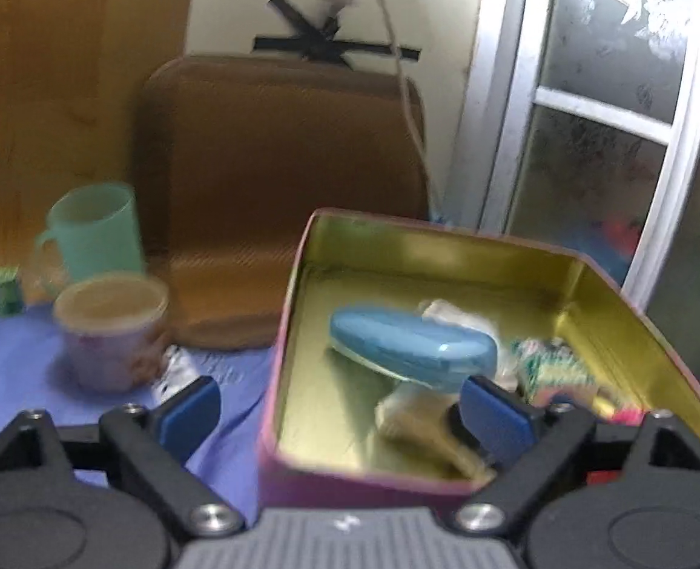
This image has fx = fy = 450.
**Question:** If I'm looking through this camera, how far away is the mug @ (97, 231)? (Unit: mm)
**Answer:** Roughly 327 millimetres

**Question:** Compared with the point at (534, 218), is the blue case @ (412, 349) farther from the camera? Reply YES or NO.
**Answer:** NO

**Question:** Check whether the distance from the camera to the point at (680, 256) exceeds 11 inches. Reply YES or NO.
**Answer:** YES

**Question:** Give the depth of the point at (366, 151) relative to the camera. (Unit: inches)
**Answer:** Roughly 20.3 inches

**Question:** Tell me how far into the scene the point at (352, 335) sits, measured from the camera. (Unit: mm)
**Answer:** Roughly 315 millimetres

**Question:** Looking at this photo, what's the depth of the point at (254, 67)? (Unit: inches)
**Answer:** Roughly 16.6 inches

